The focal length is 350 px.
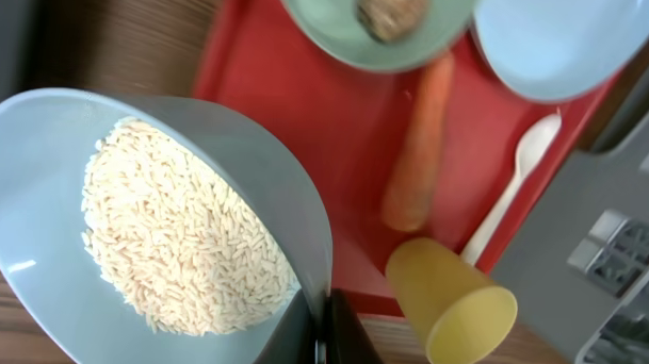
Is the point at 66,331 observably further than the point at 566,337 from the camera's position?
No

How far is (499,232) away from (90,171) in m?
0.325

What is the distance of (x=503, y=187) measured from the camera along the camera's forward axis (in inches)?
12.10

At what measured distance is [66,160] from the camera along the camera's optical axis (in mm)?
111

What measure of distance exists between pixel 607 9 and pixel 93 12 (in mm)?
351

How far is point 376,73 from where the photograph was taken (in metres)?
0.234

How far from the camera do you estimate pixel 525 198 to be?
314mm

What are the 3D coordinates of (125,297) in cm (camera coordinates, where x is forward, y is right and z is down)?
(13.3, -7.8, 4.5)

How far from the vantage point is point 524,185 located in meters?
0.311

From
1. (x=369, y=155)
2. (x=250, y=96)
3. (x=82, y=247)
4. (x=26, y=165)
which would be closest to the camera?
(x=26, y=165)

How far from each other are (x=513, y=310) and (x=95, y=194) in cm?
27.1

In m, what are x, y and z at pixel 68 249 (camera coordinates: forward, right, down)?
(0.121, -0.090, 0.024)

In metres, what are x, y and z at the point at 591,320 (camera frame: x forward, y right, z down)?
(0.278, 0.217, 0.113)

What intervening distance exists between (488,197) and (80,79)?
0.315 m

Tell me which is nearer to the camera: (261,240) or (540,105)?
(261,240)

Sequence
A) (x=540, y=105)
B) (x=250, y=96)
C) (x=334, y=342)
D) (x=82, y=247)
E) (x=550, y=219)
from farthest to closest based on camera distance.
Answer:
(x=550, y=219) > (x=540, y=105) > (x=250, y=96) > (x=82, y=247) > (x=334, y=342)

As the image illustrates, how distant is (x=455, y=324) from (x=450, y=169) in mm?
123

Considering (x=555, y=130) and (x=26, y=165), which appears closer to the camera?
(x=26, y=165)

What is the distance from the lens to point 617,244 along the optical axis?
0.280 metres

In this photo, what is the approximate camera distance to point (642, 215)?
272mm

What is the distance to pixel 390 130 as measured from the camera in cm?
25.5

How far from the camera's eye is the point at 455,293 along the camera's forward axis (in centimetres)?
23.1

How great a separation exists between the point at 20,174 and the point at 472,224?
1.039 ft
